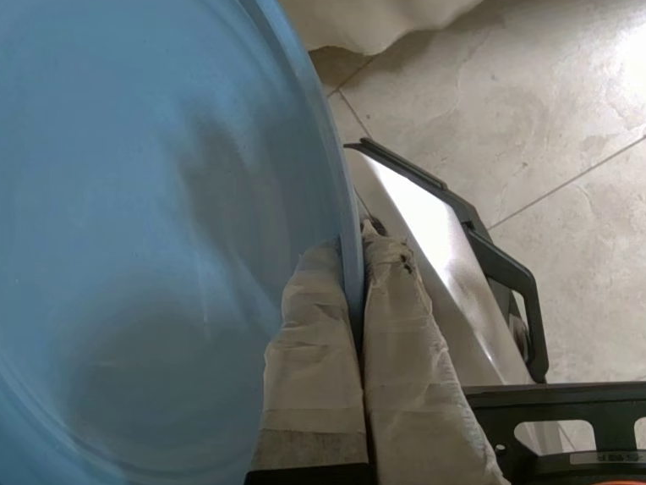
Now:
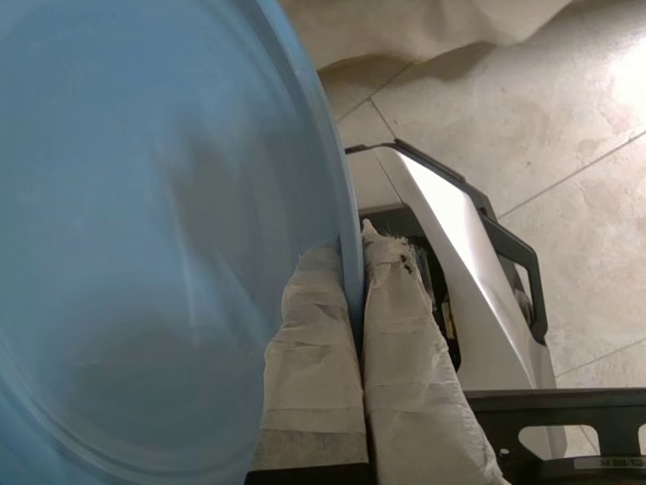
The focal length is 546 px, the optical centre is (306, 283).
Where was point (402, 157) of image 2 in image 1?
[369, 161]
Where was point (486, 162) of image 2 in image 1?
[474, 164]
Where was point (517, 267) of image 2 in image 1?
[510, 291]
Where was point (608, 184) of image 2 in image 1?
[619, 189]
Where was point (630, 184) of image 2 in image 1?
[645, 189]
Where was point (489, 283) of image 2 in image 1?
[475, 308]
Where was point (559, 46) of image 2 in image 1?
[559, 25]
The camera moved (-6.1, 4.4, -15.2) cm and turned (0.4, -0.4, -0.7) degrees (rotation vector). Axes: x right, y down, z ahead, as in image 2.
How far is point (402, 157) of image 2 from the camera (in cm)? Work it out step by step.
In image 1: (369, 161)
Lens distortion: small
Without the rotation = (369, 161) rotated by (-0.4, 0.4, 0.7) degrees = (374, 166)
Shift in x = 374 − 402 = -28 px
Pixels from centre = 374 − 306 = 68 px
Depth = (focal length × move right − pixels from centre × move ahead) / shift = (546 × (-6.1) − 68 × (-15.2)) / (-28) = (-3330.6 − (-1033.6)) / (-28) = -2297 / (-28) = 82.0 cm
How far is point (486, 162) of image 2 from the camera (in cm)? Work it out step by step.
In image 1: (474, 164)
Lens distortion: small
Without the rotation = (474, 164) rotated by (-0.4, 0.4, 0.7) degrees = (479, 170)
Shift in y = 170 − 162 = 8 px, too small to triangulate
Estimated depth ≈ 101.0 cm
